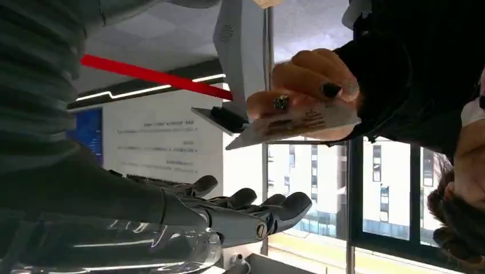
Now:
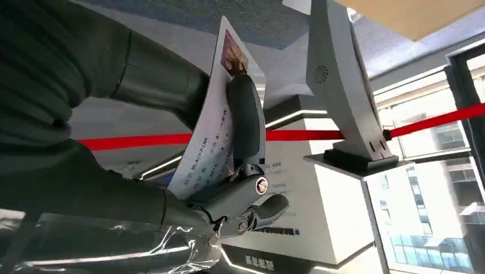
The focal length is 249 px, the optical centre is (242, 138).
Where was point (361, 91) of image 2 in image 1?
[259, 60]
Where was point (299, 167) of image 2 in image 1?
[209, 129]
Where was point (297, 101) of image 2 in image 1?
[218, 65]
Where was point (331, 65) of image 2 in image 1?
[236, 27]
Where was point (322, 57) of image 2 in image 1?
[231, 17]
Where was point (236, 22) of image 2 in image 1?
out of view
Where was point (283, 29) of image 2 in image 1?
out of view
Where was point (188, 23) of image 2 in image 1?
out of view
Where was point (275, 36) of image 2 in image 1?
out of view
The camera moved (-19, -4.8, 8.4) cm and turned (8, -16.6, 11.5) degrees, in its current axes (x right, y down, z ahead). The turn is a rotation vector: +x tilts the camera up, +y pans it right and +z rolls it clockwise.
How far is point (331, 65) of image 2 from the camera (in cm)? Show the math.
Same point in image 1: (236, 27)
Lens distortion: small
Without the rotation = (236, 27) rotated by (-8, 16.6, -11.5) degrees = (289, 61)
Disparity in x = 289 - 331 = -42 px
Pixels from centre = 289 - 242 = 47 px
Depth = (focal length · move right - pixels from centre · move ahead) / disparity = (249 · (-19) - 47 · 8.4) / (-42) = (-4731 - 394.8) / (-42) = -5125.8 / (-42) = 122.0 cm
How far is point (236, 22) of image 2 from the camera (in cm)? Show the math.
Same point in image 1: out of view, so can't triangulate
Depth ≈ 153.7 cm
